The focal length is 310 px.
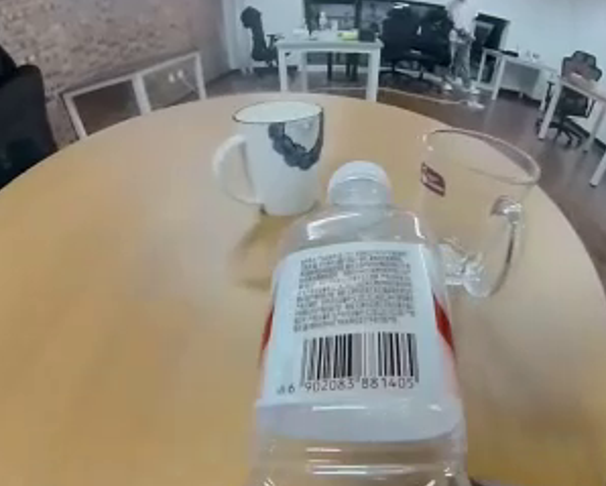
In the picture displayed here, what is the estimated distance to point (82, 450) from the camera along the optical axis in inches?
5.65

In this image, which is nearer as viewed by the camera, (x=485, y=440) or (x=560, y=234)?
(x=485, y=440)

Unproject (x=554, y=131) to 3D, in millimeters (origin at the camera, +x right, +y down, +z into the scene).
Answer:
(3181, -1692, 3336)

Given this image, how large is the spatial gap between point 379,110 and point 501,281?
1.579ft

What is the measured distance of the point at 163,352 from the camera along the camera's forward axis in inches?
7.76

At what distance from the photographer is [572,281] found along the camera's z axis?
220mm

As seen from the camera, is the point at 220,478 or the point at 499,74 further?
the point at 499,74

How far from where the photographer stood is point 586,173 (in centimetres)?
233.7

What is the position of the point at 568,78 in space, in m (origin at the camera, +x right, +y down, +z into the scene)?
(2.506, -1.852, 2.388)

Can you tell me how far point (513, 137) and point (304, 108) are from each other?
3631 millimetres

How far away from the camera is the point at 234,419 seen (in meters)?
0.15

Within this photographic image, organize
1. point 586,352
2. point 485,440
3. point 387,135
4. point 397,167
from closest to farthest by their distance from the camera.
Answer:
point 485,440 < point 586,352 < point 397,167 < point 387,135

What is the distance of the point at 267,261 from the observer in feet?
0.86

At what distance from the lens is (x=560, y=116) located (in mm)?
3108

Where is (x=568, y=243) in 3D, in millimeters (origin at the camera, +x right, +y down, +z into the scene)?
(284, -17, 266)

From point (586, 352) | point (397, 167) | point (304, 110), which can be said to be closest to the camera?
point (586, 352)

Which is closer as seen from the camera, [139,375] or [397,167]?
[139,375]

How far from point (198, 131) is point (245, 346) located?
1.561 feet

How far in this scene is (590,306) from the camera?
196 mm

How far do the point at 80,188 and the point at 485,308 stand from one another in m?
0.55

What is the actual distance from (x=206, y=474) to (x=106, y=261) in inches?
9.34

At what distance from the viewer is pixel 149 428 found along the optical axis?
0.15 m

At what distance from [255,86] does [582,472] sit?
509.5 cm
